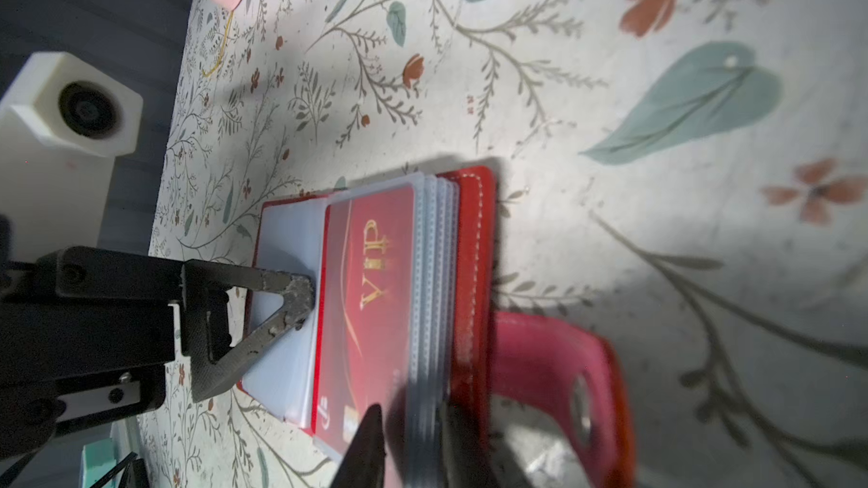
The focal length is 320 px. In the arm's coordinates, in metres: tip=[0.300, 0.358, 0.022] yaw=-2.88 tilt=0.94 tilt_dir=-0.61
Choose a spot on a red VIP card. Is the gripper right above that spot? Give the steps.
Red VIP card: at (362, 370)
Where the gripper would land: (419, 424)
Gap right in the picture: about -0.016 m
Gap up in the picture: about 0.014 m
Picture right, in the arm's axes = (cos(yaw), sin(yaw)) = (cos(-2.88), sin(-2.88)) = (-0.966, -0.259)
Picture up, in the arm's axes = (-sin(yaw), cos(yaw)) = (0.259, -0.966)
Move = gap right * picture right + gap up * picture up = -0.016 * (-0.966, -0.259) + 0.014 * (0.259, -0.966) = (0.019, -0.009) m
Target = tip + move = (0.300, 0.358) + (0.019, -0.009) = (0.319, 0.349) m
Length of the move = sqrt(0.019^2 + (-0.009)^2) = 0.021 m
Lined up (within 0.02 m)? 0.021 >= 0.02, so no
